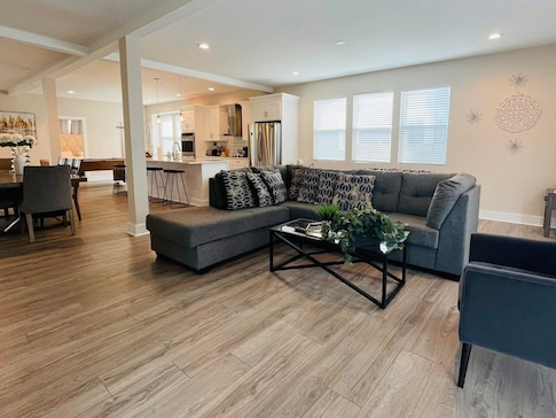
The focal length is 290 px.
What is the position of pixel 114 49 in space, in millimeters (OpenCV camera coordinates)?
(-2256, -2238, 4159)

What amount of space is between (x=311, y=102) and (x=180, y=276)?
5.17 metres

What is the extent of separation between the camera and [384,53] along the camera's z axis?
14.3 feet

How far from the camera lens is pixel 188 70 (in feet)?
19.1

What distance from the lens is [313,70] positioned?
5.58 m

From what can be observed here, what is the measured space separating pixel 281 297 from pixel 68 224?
3994 millimetres

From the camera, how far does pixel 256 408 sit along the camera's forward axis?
4.84 ft

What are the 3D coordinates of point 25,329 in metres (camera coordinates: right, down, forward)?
(-1.63, 0.77, 2.20)

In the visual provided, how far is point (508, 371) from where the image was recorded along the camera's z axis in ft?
5.15

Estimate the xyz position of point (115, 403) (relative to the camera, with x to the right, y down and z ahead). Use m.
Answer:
(-0.75, 0.90, 1.56)

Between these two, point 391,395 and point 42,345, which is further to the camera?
point 42,345

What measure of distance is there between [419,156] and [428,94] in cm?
114

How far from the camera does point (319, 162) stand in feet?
22.4

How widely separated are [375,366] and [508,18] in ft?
13.0

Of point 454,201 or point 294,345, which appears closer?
point 294,345

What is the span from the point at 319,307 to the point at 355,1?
2983 millimetres

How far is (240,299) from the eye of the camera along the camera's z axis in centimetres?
244

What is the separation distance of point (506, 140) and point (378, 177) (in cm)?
256

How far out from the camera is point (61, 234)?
4311 millimetres

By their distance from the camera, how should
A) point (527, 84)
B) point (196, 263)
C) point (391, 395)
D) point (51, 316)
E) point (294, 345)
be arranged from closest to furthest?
1. point (391, 395)
2. point (294, 345)
3. point (51, 316)
4. point (196, 263)
5. point (527, 84)

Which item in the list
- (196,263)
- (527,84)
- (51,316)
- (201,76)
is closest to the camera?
(51,316)

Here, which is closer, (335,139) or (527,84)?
(527,84)

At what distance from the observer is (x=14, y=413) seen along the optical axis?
5.07 ft
